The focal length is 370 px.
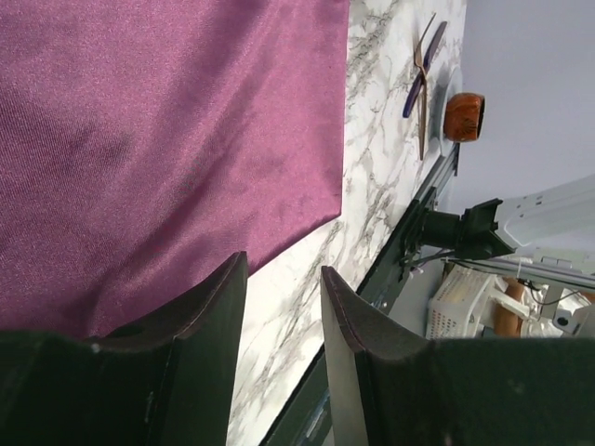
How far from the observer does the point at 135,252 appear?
0.156 metres

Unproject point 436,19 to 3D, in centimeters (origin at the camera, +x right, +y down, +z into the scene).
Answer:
(19.2, -29.2, 50.7)

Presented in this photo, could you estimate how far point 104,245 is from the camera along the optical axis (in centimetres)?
14.3

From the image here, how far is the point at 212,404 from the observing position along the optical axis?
0.280 ft

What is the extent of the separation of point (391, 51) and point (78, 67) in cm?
33.7

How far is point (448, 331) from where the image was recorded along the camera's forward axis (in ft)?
2.956

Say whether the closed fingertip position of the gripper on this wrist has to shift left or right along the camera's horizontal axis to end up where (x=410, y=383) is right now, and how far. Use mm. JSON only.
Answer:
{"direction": "right", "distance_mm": 18}

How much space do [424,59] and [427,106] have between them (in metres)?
0.083

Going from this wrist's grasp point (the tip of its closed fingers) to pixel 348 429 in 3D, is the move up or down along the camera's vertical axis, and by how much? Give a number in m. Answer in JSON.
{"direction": "down", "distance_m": 0.020}

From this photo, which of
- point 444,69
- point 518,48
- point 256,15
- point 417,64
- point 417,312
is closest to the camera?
point 256,15

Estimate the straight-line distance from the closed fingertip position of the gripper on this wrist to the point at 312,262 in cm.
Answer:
16.9

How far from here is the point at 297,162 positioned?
0.847 ft

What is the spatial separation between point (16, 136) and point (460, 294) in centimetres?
96.1

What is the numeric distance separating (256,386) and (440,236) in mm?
445

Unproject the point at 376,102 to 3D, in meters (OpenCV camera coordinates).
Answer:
(0.078, -0.128, 0.372)

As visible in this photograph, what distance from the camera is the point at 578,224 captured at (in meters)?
0.465

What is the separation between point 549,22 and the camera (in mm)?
644

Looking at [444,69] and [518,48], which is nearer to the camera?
[444,69]

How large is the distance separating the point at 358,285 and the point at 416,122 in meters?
0.256

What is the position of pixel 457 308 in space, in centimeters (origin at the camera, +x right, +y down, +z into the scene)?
(37.8, 19.3, 86.8)

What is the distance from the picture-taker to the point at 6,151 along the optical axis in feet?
0.369

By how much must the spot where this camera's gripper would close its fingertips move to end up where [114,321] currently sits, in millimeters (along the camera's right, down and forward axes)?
(-71, 21, 2)

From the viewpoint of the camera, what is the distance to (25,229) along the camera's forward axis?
0.121 m

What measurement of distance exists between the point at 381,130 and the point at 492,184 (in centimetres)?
56.7

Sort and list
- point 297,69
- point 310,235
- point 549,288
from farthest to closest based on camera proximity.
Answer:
point 549,288 > point 310,235 > point 297,69

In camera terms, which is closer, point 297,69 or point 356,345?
point 356,345

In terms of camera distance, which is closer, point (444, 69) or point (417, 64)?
point (417, 64)
